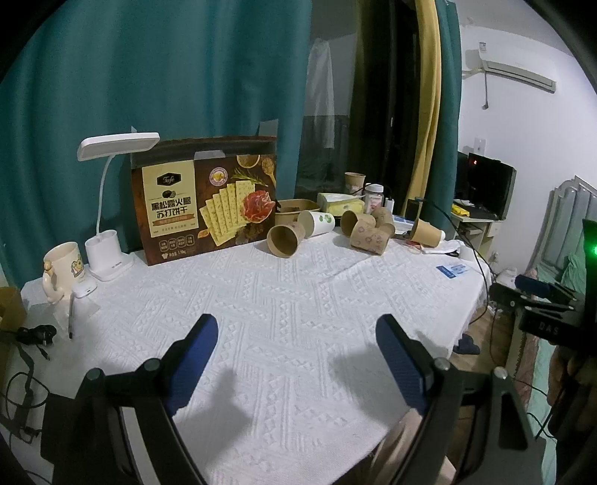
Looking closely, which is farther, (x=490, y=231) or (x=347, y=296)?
(x=490, y=231)

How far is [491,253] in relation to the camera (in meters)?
1.47

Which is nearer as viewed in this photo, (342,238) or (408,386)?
(408,386)

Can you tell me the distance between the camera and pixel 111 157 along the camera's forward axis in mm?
275

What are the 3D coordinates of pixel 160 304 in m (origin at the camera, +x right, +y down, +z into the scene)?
(-0.228, 0.084, 0.333)

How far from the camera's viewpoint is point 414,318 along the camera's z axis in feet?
1.12

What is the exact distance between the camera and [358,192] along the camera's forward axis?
754 mm

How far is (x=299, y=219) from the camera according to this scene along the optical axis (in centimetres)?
61.0

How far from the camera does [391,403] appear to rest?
21.1 cm

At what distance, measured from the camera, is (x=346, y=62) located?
3.497ft

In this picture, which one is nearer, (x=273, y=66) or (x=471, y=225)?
(x=273, y=66)

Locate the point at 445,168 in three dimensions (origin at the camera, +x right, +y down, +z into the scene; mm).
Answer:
(772, -445, 932)

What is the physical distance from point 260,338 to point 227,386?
8.8 cm

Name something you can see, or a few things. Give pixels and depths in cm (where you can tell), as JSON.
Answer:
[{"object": "white desk lamp", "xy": [107, 253], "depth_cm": 37.6}, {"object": "cream mug", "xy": [63, 269]}, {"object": "cracker box", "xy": [204, 207], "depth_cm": 45.6}]

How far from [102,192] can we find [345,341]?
0.60 metres

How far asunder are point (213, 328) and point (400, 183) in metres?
1.26

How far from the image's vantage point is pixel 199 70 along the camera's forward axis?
385mm

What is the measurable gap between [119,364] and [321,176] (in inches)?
57.14
